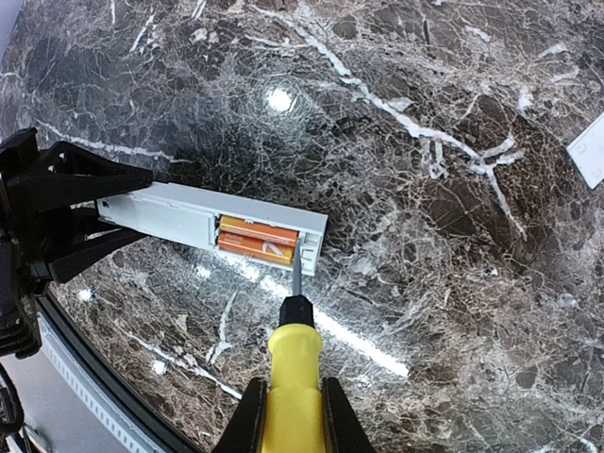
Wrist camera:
<question>At what distance from the camera does the surface at (92, 36) appear?</question>
<answer>25.5 cm</answer>
<question>At what distance from the camera does the surface at (409, 92) appear?</question>
<answer>16.4 cm</answer>
<question>At what distance from the camera does the surface at (392, 192) appear?</question>
<answer>17.5 cm</answer>
<question>At what distance from the camera does the surface at (378, 297) appear?</question>
<answer>18.5 cm</answer>
